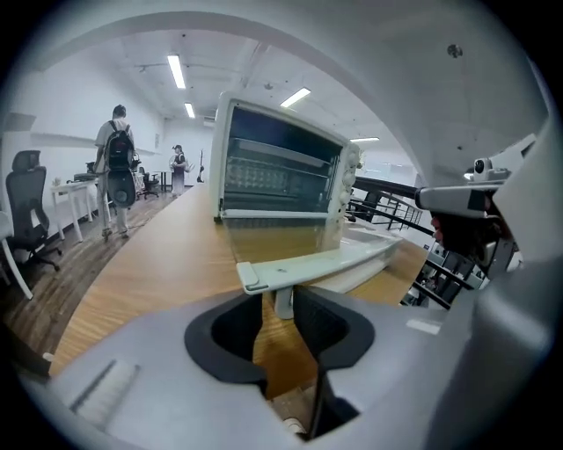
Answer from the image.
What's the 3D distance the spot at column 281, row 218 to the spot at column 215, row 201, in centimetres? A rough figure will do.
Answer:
They're about 16 centimetres apart.
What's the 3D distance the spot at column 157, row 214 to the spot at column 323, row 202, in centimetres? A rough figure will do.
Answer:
They're about 47 centimetres apart.
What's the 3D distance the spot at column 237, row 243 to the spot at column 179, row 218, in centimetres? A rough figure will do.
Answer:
They're about 18 centimetres apart.
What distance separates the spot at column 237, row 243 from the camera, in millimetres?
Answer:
I'd say 210 millimetres.
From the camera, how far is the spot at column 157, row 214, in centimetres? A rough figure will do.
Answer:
26 centimetres from the camera.
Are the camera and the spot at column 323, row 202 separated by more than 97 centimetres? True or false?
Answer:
false
